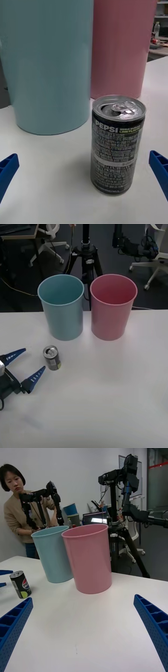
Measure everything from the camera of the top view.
The surface at x=95, y=61 is at a depth of thirty-seven centimetres.
From the viewpoint of this photo, the light blue bin at x=42, y=49 is twenty-three centimetres away.
The segment joining the light blue bin at x=42, y=49 and the surface at x=88, y=88 has a length of eleven centimetres.
The surface at x=31, y=177 appears at a camera distance of twenty-two centimetres.
Between the surface at x=34, y=15 and the can at x=117, y=143, the nearer to the camera turns out to be the can at x=117, y=143.
The can at x=117, y=143 and the surface at x=29, y=66 are sixteen centimetres apart.
Ranking the surface at x=29, y=66 and the surface at x=88, y=88 by depth, the farther comes out as the surface at x=88, y=88.
Looking through the camera, the surface at x=19, y=160 is about twenty-five centimetres away.
